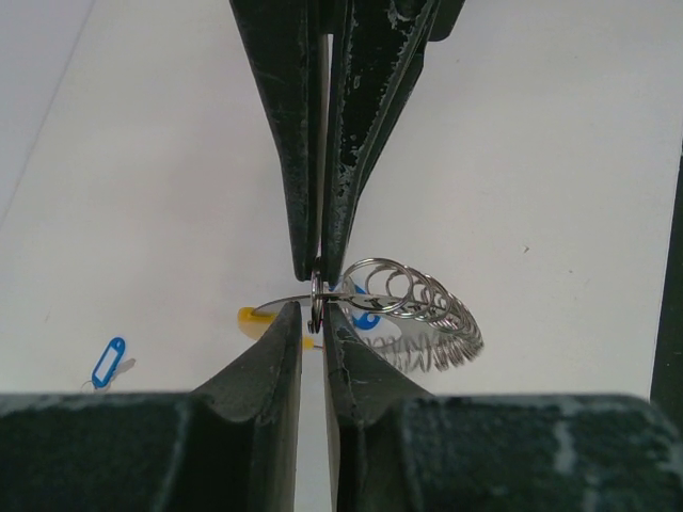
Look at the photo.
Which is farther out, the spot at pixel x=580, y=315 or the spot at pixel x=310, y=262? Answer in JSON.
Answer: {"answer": "spot at pixel x=580, y=315"}
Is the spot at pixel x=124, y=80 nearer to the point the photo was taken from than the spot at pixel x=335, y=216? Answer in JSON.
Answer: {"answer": false}
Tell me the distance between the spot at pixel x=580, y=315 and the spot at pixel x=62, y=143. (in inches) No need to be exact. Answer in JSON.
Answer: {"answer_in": 24}
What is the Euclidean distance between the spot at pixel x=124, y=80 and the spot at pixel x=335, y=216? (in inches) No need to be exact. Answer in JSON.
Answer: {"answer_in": 21}
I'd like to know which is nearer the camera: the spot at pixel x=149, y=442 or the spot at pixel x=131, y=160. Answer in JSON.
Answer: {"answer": "spot at pixel x=149, y=442"}
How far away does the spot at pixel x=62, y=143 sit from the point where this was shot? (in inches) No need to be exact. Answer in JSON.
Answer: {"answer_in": 22}
